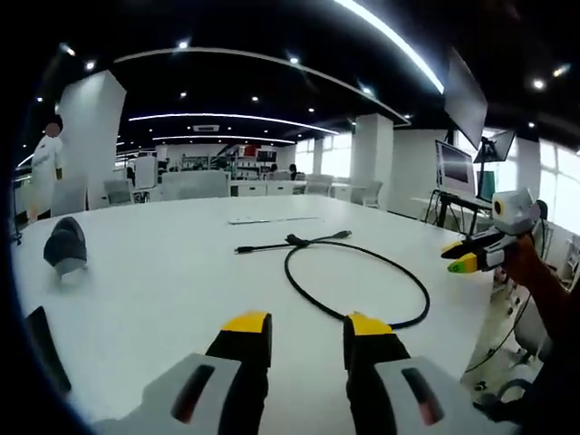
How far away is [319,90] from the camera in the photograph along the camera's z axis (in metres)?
3.22

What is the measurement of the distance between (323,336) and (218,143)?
22.836 feet

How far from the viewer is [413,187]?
4499 millimetres

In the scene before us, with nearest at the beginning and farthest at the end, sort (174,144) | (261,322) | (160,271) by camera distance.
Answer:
(261,322), (160,271), (174,144)

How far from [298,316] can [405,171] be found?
5543mm

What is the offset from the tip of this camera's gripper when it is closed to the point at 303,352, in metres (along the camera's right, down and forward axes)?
(0.003, 0.064, 0.017)

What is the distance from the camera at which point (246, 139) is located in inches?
228.28

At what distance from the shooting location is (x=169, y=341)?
4.75 inches

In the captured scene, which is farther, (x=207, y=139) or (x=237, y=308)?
(x=207, y=139)

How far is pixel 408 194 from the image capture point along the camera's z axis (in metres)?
4.66

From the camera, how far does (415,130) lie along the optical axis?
4.20m

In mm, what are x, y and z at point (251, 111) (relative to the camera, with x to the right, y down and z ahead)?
(-1370, -2980, 4340)

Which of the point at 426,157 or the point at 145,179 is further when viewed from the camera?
the point at 426,157

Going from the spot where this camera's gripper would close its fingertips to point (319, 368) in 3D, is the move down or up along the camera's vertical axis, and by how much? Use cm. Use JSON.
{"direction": "down", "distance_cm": 6.9}

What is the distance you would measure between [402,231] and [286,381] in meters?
0.55

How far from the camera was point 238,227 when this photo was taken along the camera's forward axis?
48.5 centimetres

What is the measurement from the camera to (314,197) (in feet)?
3.79

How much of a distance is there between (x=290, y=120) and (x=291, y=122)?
0.07 metres

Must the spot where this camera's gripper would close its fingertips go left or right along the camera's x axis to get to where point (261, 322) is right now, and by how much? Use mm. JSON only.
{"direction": "left", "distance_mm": 20}

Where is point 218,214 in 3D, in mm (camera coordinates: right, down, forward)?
(-287, -29, 608)

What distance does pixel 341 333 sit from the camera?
0.541 ft

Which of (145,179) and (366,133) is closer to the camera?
(145,179)

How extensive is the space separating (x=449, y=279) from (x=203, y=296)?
38.6 centimetres

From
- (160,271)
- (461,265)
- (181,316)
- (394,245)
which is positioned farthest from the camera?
(394,245)

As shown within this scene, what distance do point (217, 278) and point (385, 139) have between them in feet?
15.64

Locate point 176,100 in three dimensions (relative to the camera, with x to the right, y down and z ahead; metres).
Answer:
(-2.854, -2.764, 2.920)

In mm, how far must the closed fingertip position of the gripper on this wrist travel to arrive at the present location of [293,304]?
96
